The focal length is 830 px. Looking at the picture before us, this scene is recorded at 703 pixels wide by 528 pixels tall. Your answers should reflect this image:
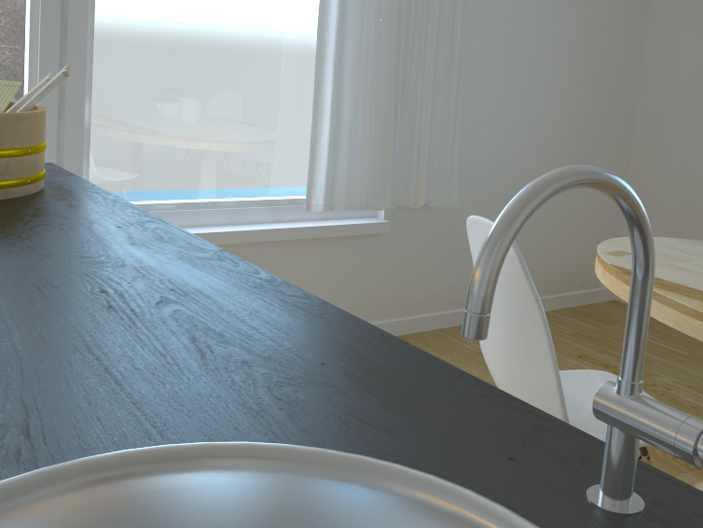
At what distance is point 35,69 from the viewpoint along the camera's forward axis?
2.74 meters

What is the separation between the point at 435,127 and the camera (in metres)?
3.57

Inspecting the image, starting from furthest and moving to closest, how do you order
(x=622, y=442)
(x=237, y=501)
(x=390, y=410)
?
(x=390, y=410) → (x=237, y=501) → (x=622, y=442)

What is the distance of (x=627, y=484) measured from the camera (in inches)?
20.5

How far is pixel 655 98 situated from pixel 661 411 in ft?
13.9

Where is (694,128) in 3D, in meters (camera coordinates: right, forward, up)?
(1.78, 4.18, 0.70)

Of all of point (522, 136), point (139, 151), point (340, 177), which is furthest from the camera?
point (522, 136)

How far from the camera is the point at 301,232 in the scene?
3.34 m

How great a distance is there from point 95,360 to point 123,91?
2413mm

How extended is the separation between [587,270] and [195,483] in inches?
166

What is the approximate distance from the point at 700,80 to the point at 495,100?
3.83ft

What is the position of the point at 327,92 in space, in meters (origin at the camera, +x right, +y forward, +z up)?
(-0.09, 3.22, 0.68)

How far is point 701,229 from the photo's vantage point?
4.21 meters

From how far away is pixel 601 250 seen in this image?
7.91 feet

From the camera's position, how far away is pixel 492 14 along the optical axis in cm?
370

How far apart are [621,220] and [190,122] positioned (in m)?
2.62

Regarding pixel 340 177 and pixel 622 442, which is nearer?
pixel 622 442

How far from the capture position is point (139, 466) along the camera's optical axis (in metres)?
0.54

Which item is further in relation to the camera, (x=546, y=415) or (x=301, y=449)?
(x=546, y=415)

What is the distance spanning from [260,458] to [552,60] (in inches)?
148

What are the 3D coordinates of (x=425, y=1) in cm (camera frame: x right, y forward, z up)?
(31, 337, 110)

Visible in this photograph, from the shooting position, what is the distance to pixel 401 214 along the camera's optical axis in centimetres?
367

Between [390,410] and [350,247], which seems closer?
[390,410]
